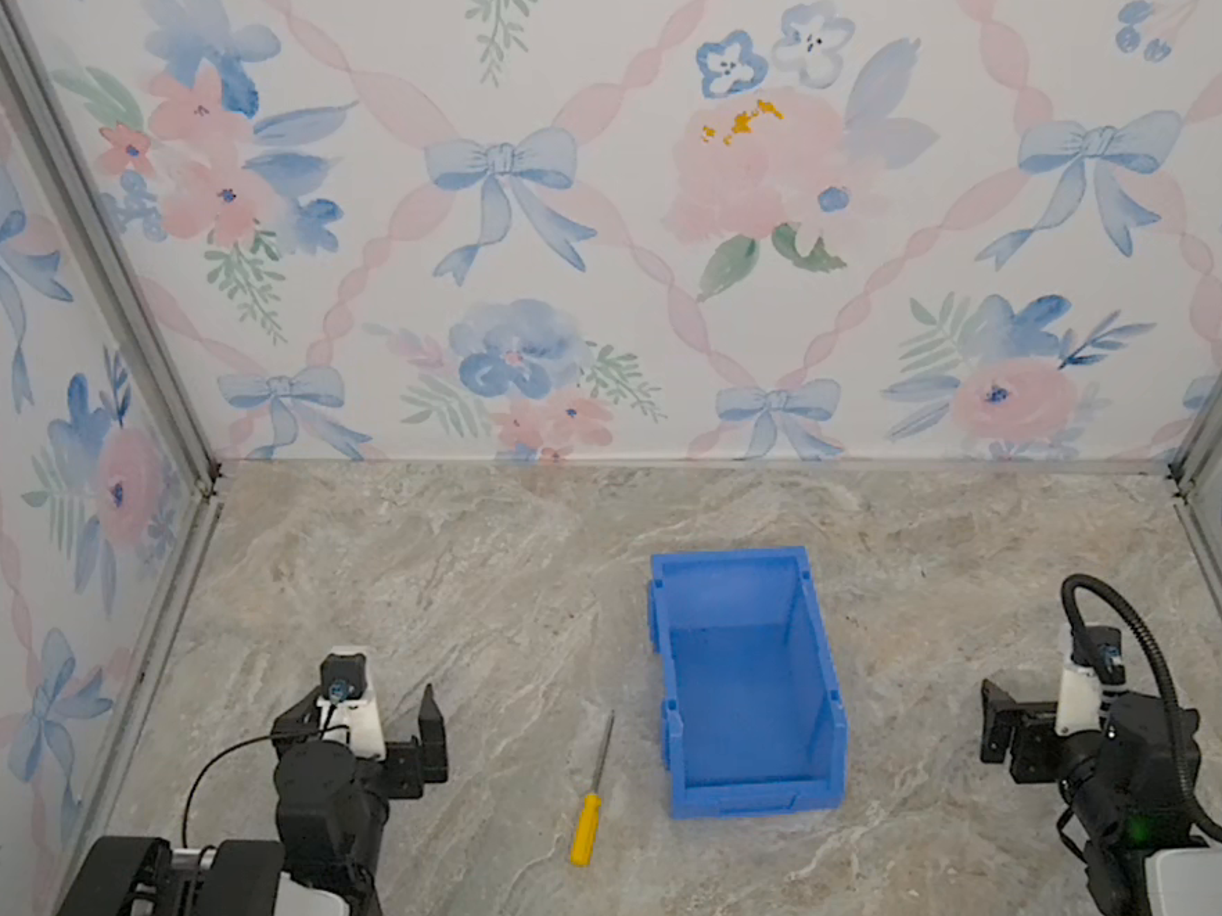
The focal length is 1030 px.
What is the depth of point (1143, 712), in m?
0.747
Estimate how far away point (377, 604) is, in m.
1.106
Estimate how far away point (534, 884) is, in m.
0.909
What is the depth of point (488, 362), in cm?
114.7
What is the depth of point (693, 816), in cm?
94.1
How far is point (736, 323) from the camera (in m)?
1.115
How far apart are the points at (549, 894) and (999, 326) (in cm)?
75.0
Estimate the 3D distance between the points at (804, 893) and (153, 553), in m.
0.804
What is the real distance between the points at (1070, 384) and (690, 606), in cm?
50.7
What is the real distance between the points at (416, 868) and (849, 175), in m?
0.756
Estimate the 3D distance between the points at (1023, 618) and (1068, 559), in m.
0.107
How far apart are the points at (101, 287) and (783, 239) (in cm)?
68.2
